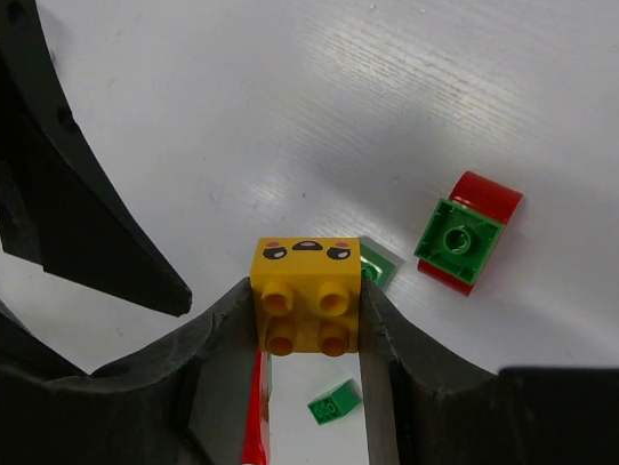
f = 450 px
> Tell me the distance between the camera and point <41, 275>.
The camera depth at point <41, 275> is 447 millimetres.
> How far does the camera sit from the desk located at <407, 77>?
In camera coordinates, the desk located at <407, 77> has a depth of 258 millimetres.
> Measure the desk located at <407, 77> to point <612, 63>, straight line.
A straight line from the desk located at <407, 77> to point <612, 63> would be 102 millimetres long.
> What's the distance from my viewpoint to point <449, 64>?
The distance between the lens and point <449, 64> is 246 millimetres.
